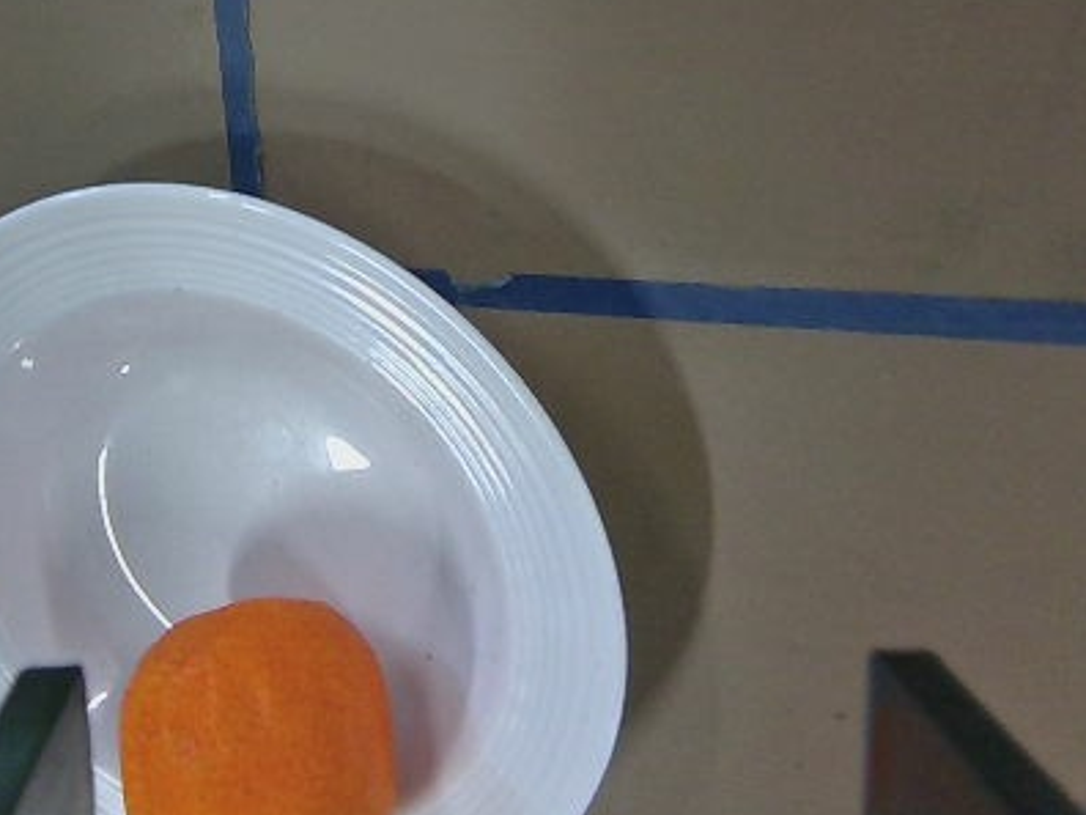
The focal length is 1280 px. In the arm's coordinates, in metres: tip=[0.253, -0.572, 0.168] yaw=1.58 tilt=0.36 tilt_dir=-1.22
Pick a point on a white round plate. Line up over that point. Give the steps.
White round plate: at (165, 402)
Going straight down, the gripper lands at: (646, 316)
Gap right in the image: about -0.131 m
Gap up in the image: about -0.034 m
Image right, in the arm's axes = (cos(yaw), sin(yaw)) = (cos(1.58), sin(1.58)) = (-0.009, 1.000)
Image up, in the arm's axes = (-sin(yaw), cos(yaw)) = (-1.000, -0.009)
Move = gap right * image right + gap up * image up = -0.131 * (-0.009, 1.000) + (-0.034) * (-1.000, -0.009) = (0.035, -0.131) m
New position = tip + move = (0.253, -0.572) + (0.035, -0.131) = (0.288, -0.703) m
Length of the move = sqrt(0.035^2 + (-0.131)^2) = 0.136 m
Lined up before the move (within 0.02 m)? 0.136 >= 0.02, so no
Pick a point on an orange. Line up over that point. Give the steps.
Orange: at (256, 731)
Going straight down, the gripper lands at: (646, 316)
Gap right in the image: about -0.085 m
Gap up in the image: about -0.097 m
Image right, in the arm's axes = (cos(yaw), sin(yaw)) = (cos(1.58), sin(1.58)) = (-0.009, 1.000)
Image up, in the arm's axes = (-sin(yaw), cos(yaw)) = (-1.000, -0.009)
Move = gap right * image right + gap up * image up = -0.085 * (-0.009, 1.000) + (-0.097) * (-1.000, -0.009) = (0.098, -0.084) m
New position = tip + move = (0.253, -0.572) + (0.098, -0.084) = (0.351, -0.656) m
Length of the move = sqrt(0.098^2 + (-0.084)^2) = 0.129 m
Lined up before the move (within 0.02 m)? 0.129 >= 0.02, so no
